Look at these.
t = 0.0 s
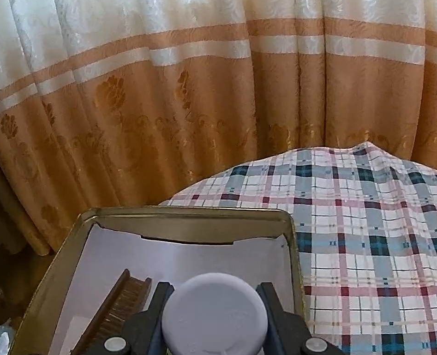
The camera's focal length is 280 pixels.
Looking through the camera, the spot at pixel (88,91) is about 55.6cm away.
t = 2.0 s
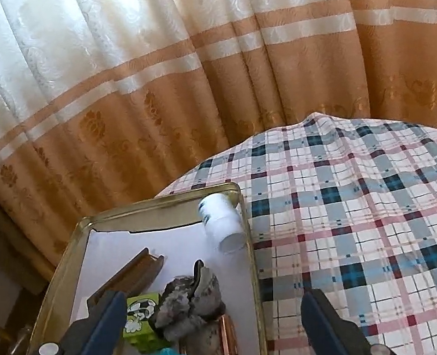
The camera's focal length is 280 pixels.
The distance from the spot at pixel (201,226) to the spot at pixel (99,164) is 48.3cm.
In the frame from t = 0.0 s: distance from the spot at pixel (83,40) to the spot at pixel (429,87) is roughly 69.2cm
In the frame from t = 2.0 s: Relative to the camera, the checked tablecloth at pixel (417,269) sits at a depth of 19.2cm.
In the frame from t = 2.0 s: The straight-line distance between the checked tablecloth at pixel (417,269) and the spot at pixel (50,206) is 98.0cm.
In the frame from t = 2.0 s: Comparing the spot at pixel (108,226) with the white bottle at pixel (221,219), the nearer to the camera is the white bottle at pixel (221,219).
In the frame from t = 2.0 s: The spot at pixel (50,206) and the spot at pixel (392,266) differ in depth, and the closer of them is the spot at pixel (392,266).
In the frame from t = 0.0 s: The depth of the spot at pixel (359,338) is 17.4cm.
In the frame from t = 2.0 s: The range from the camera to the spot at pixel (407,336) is 15.1cm.
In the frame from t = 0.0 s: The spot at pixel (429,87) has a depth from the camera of 42.0cm.
